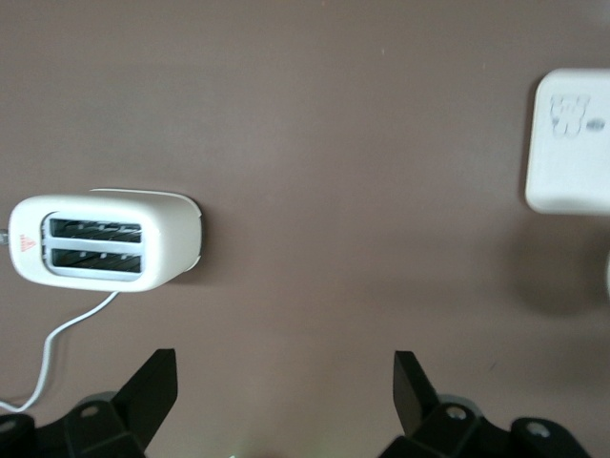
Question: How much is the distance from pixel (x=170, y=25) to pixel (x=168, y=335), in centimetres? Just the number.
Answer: 53.6

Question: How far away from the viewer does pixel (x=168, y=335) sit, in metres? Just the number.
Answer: 0.677

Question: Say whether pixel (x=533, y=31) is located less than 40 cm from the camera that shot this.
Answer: No

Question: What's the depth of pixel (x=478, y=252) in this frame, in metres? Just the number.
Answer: 0.628

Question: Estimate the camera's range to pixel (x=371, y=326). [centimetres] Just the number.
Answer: 65.5

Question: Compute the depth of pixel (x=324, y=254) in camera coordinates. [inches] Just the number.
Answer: 25.3

